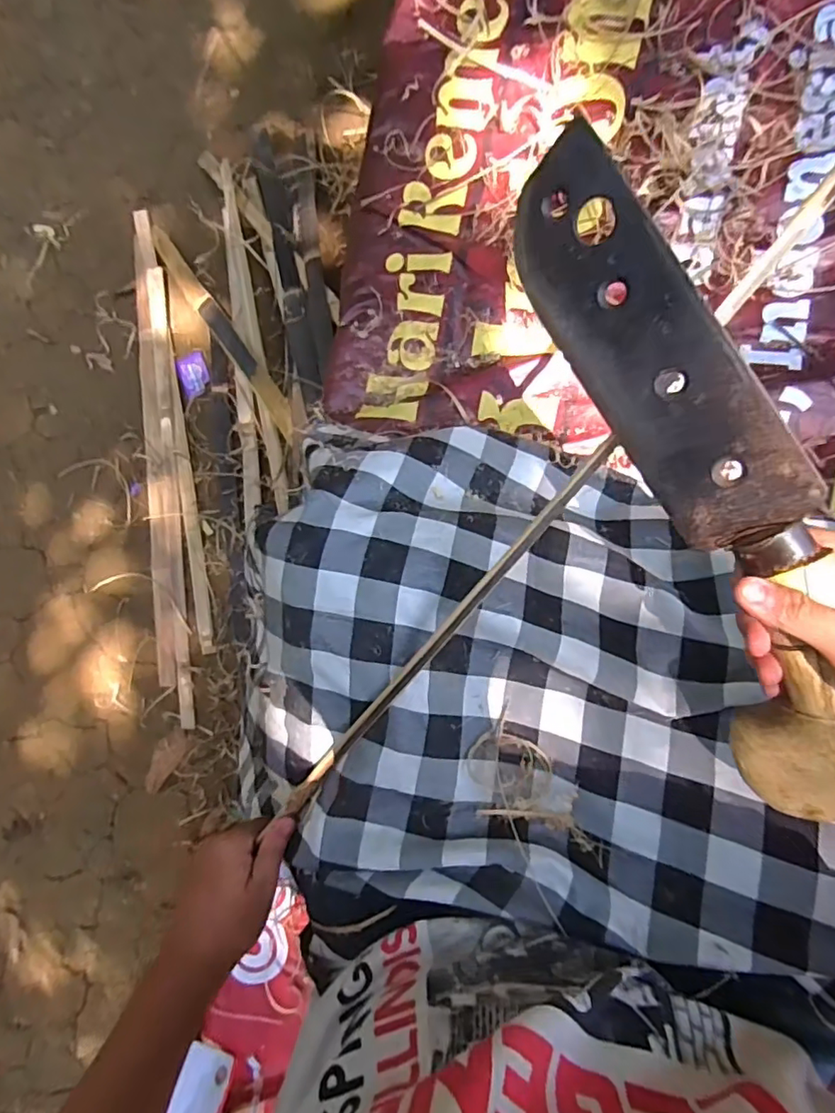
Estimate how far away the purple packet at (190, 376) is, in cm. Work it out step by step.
Endpoints: (188, 354), (200, 396)
Real size ≈ 8.8 cm
Size in pixels = √((200 − 188)² + (396 − 354)²) = 44 px
Focal length ≈ 560 px
Depth = focal length × real size ÷ size in pixels = 560 × 8.8 ÷ 44 = 112.0 cm
